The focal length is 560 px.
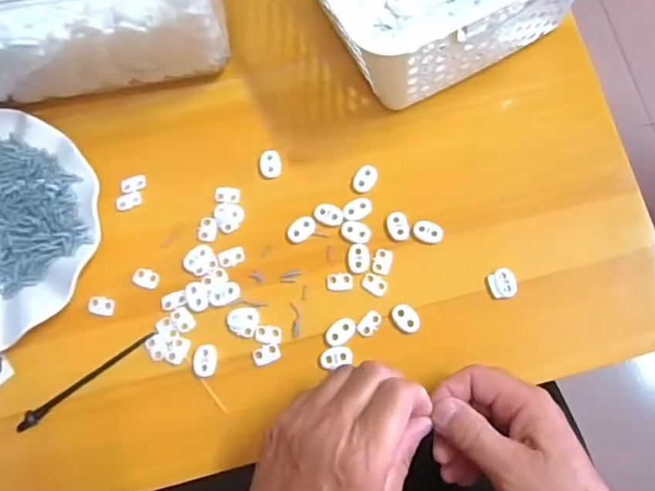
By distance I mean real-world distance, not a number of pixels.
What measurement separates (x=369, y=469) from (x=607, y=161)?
0.944 feet

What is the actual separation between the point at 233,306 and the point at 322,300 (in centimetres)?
6.6

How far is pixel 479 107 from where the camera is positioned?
439 millimetres

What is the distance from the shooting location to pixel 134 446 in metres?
0.416

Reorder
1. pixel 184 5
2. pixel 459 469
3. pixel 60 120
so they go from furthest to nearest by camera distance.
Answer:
pixel 60 120 → pixel 184 5 → pixel 459 469

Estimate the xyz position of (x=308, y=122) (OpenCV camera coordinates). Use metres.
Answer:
(-0.013, -0.100, 0.464)

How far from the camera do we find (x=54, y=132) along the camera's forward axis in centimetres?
47.5

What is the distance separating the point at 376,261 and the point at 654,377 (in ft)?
2.713

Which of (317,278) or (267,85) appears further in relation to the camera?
(267,85)

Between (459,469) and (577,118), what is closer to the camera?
(459,469)

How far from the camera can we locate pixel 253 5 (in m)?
0.503

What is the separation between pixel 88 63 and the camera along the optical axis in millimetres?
448

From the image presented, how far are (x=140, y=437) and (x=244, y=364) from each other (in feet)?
0.267

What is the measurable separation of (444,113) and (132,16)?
0.758 ft

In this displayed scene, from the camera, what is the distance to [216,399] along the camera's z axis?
1.378 ft

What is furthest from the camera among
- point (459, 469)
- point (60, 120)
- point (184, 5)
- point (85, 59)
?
point (60, 120)

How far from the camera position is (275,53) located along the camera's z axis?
0.485 meters

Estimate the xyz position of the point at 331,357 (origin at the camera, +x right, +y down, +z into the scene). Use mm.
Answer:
(5, 80, 412)

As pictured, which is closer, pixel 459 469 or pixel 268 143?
pixel 459 469

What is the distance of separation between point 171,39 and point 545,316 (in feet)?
1.113

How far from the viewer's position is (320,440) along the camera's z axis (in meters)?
0.304

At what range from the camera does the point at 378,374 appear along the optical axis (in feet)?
1.082

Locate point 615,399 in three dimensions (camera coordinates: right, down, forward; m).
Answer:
(0.570, 0.307, 1.037)
